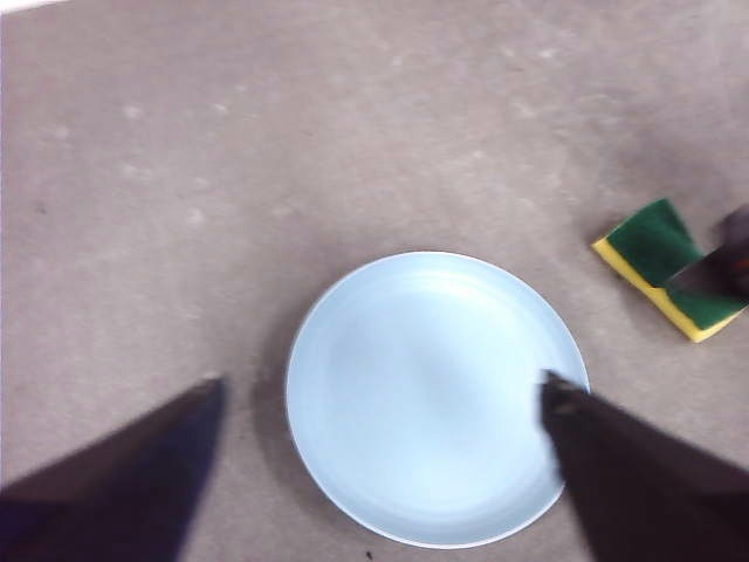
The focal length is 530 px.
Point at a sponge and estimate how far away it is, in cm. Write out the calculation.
Position in the image: (651, 245)
Edges: (627, 219), (713, 333)
Size in the image = sqrt((713 - 627)^2 + (333 - 219)^2) = 143 px
True size ≈ 10.4 cm
Distance = focal length * true size / size in the image = 530 * 10.4 / 143 = 38.5 cm
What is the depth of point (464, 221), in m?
0.456
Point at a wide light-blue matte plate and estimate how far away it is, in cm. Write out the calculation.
Position in the image: (419, 356)
Edges: (397, 539), (467, 256)
Size in the image = sqrt((467 - 397)^2 + (539 - 256)^2) = 292 px
True size ≈ 20.1 cm
Distance = focal length * true size / size in the image = 530 * 20.1 / 292 = 36.5 cm
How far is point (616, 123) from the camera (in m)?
0.517
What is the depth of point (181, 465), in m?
0.106
